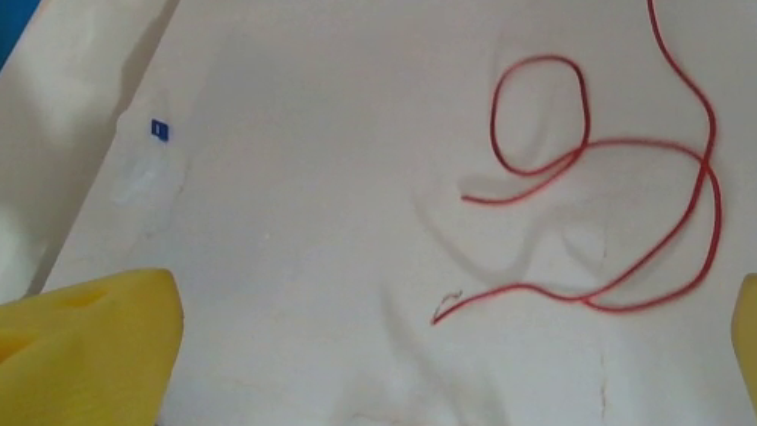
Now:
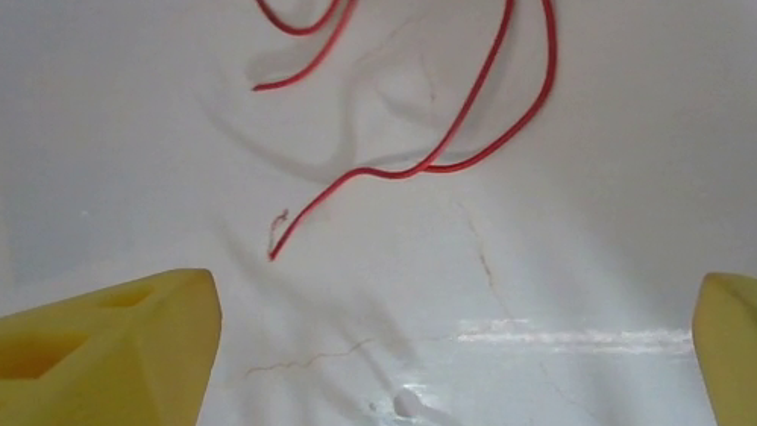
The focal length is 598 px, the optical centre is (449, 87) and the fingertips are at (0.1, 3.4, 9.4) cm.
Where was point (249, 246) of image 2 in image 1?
[403, 311]
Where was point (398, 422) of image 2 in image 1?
out of view
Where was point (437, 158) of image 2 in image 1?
[594, 298]
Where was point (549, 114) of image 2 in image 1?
[694, 299]
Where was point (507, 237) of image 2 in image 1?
[630, 379]
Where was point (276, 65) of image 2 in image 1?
[486, 188]
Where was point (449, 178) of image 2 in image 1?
[599, 316]
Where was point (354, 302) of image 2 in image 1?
[476, 388]
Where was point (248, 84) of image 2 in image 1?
[456, 192]
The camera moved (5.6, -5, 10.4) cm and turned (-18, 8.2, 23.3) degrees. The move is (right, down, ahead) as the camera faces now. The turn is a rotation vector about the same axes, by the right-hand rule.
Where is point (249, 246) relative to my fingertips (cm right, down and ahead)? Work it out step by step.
Match in image 1: (403, 311)
Lens distortion: small
Corrected for the turn = (403, 311) rotated by (18, -8.2, -23.3) degrees = (375, 136)
Disparity in x = 375 - 249 = 126 px
Pixels from centre = 375 - 449 = -74 px
Depth = (focal length · move right - pixels from centre · move ahead) / disparity = (598 · 5.6 - (-74) · 10.4) / 126 = (3348.8 - (-769.6)) / 126 = 4118.4 / 126 = 32.7 cm
Right of the camera = (x - centre x) · depth / focal length = (249 - 449) · 32.7 / 598 = -10.9 cm
Down from the camera = (y - centre y) · depth / focal length = (246 - 87) · 32.7 / 598 = 8.7 cm
From the fingertips = (right, down, depth) - fingertips = (-10.9, 8.7, 32.7) - (0.1, 3.4, 9.4) = (-11.0, 5.3, 23.3) cm
Is that point where the fingertips would close? no
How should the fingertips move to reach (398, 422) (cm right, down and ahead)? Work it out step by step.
Match in image 1: out of view, so can't triangulate
Estimated depth ≈ 27.7 cm
Right of the camera = (x - centre x) · depth / focal length = (398 - 449) · 27.7 / 598 = -2.4 cm
Down from the camera = (y - centre y) · depth / focal length = (422 - 87) · 27.7 / 598 = 15.5 cm
From the fingertips = (right, down, depth) - fingertips = (-2.4, 15.5, 27.7) - (0.1, 3.4, 9.4) = (-2.5, 12.1, 18.3) cm
Is that point where the fingertips would close? no
